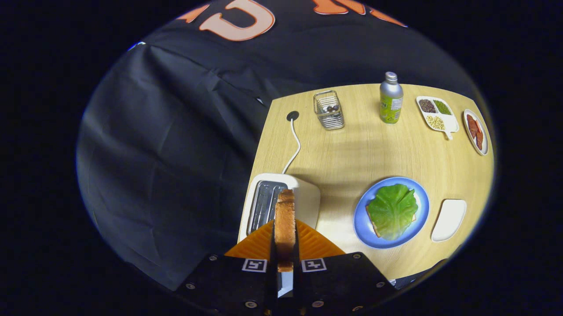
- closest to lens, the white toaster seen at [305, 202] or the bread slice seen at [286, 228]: The bread slice
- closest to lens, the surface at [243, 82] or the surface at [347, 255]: The surface at [347, 255]
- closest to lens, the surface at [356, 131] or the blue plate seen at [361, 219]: The blue plate seen at [361, 219]
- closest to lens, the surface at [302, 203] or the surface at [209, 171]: The surface at [302, 203]
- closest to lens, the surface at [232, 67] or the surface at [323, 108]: The surface at [323, 108]
